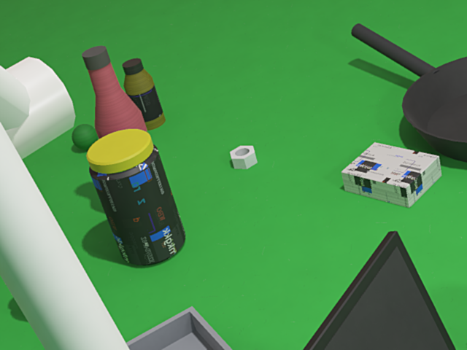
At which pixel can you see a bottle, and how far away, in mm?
(143, 92), 1304 mm

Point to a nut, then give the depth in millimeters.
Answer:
(243, 157), 1161 millimeters

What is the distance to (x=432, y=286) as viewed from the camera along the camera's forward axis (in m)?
0.881

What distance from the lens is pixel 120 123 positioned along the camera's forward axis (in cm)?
104.0

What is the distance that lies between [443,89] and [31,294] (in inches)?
32.55

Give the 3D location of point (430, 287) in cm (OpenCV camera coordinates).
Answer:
(19.9, 11.4, 88.1)

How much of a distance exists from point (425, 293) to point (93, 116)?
33.96 inches

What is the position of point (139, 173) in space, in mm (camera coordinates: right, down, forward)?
(-104, -1, 966)

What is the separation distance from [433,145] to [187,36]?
0.688 m

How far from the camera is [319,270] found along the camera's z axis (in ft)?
3.105

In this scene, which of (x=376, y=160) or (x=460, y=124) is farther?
(x=460, y=124)

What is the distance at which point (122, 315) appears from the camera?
963 millimetres

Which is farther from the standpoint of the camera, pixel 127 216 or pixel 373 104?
pixel 373 104

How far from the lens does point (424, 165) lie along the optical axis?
40.09 inches

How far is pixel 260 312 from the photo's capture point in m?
0.911

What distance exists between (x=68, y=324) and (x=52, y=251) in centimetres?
4.3

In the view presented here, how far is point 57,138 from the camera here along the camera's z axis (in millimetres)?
1389

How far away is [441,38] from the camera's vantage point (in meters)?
1.363

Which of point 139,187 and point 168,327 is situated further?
point 139,187
